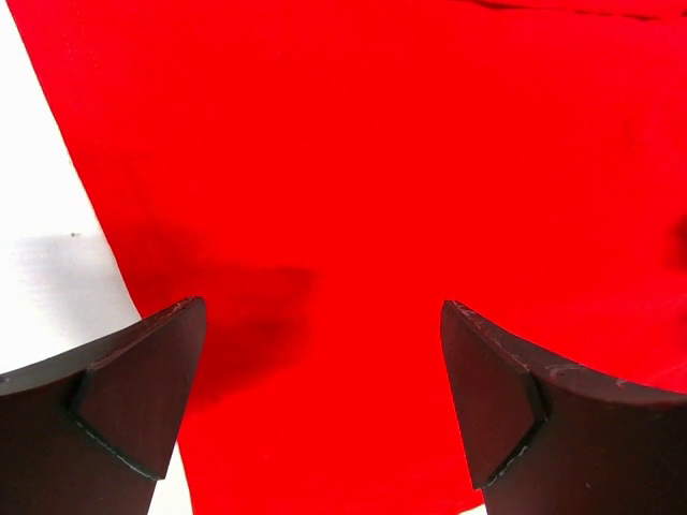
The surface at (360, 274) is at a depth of 22.7 centimeters.
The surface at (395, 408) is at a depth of 27.6 centimeters.
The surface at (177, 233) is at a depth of 18.1 centimeters.
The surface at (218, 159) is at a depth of 17.7 centimeters.
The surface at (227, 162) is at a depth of 17.9 centimeters.
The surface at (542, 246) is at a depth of 27.4 centimeters.
